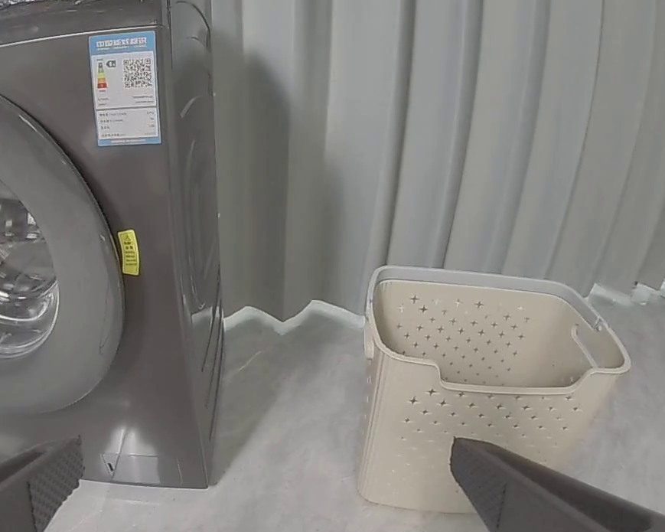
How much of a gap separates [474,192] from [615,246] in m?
0.66

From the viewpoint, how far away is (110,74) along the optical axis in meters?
0.32

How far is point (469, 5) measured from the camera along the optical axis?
2.791ft

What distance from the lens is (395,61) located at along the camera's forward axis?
88.8 centimetres

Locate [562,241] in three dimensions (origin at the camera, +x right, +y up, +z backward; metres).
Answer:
(0.761, 0.072, -1.252)

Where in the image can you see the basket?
[480,382]

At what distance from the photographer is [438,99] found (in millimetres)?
968

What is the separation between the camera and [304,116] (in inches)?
36.56

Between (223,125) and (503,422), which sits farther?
(223,125)

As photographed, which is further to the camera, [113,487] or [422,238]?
[422,238]

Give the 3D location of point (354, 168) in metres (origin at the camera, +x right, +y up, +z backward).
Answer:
(0.062, 0.252, -1.030)

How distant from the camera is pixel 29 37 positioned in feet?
0.92

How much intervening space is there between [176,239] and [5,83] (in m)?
0.26

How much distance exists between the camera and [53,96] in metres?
0.32

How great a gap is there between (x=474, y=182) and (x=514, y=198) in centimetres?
14.1

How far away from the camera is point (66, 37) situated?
29.0 centimetres

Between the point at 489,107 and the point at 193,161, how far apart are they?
0.84 metres

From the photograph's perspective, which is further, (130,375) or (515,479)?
(130,375)
